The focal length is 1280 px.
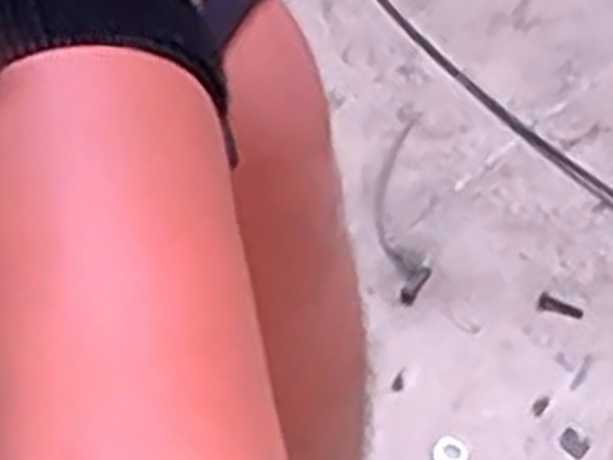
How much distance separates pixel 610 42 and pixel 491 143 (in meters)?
0.168

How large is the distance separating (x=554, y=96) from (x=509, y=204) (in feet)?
0.370

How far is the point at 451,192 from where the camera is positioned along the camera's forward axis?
101.3 centimetres

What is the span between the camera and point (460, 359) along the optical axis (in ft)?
2.988

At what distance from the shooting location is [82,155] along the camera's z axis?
9.66 inches

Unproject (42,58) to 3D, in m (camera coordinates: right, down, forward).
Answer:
(-0.049, -0.032, 0.249)

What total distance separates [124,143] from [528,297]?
72.4 centimetres

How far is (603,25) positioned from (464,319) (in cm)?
34.9

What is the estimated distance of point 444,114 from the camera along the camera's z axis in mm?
1048

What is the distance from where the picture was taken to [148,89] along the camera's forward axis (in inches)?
10.20

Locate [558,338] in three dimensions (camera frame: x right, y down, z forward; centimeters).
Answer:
(18.2, 7.9, 91.6)

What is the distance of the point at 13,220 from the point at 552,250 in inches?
30.17

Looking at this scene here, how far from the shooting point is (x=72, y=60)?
251mm

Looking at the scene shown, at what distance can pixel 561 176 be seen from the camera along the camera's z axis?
1002 millimetres

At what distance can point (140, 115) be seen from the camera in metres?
0.256

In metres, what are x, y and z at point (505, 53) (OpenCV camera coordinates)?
(0.174, -0.155, 1.108)

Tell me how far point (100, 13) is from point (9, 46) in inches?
0.77

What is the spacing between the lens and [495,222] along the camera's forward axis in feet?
3.238
